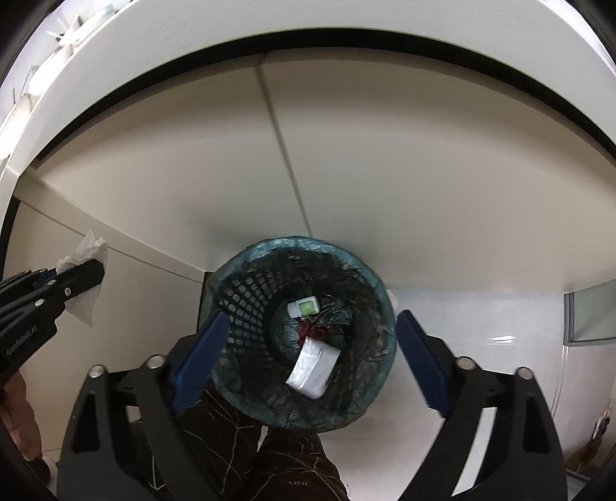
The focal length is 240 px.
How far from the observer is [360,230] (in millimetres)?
276

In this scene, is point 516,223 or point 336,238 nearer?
point 516,223

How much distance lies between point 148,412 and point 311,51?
0.505 feet

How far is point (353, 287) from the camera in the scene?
1.224 feet

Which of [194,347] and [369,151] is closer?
[194,347]

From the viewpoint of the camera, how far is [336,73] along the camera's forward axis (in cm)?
9.2

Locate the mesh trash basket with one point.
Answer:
(246, 296)

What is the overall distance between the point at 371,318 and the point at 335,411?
14.5cm

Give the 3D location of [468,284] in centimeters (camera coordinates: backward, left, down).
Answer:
(-51.9, -40.0, 8.7)

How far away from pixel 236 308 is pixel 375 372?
24.4 cm

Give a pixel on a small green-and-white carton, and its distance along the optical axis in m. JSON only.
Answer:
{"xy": [304, 306], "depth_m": 0.523}

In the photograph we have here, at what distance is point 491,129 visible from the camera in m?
0.098

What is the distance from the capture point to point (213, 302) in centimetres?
31.9

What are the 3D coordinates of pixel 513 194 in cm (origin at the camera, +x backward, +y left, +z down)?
(-14.7, -17.2, -4.9)

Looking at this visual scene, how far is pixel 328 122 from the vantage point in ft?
0.414

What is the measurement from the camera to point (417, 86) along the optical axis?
89 millimetres

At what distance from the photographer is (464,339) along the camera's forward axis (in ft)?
2.353

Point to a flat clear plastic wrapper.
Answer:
[313, 369]

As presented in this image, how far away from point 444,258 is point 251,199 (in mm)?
300

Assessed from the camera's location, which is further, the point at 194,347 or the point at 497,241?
the point at 497,241
